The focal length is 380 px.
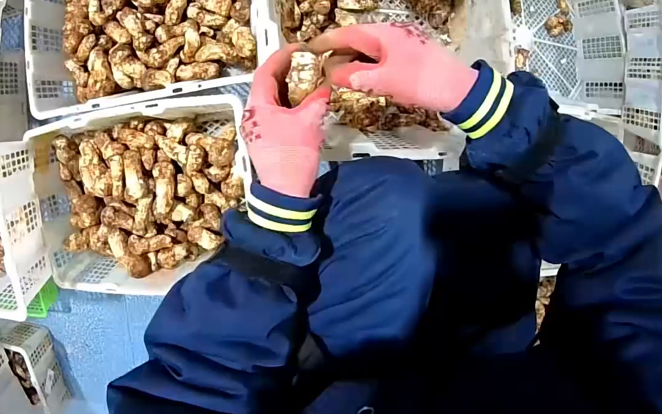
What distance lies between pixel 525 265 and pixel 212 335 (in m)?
0.315

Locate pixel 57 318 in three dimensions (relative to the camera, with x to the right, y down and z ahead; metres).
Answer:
(-0.727, 0.315, 0.793)

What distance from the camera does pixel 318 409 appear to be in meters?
0.227

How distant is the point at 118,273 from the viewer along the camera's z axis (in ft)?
2.233

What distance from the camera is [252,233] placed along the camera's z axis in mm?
311

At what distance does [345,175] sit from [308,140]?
0.265ft

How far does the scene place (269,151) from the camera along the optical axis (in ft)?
1.048

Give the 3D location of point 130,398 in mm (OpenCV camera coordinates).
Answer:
(-155, 157, 244)

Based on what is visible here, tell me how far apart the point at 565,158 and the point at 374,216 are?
195mm

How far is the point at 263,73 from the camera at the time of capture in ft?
1.043

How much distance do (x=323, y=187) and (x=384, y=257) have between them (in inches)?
3.91

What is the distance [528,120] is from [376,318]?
9.58 inches

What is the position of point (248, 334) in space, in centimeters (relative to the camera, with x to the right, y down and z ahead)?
(-6.7, 10.7, 29.8)

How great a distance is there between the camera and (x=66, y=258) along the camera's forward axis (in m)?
0.666

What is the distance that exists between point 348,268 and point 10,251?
56.2 cm

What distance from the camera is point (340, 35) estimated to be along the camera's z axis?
1.001 feet

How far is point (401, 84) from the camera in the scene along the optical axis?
0.292 metres

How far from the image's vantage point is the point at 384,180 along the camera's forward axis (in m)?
0.382
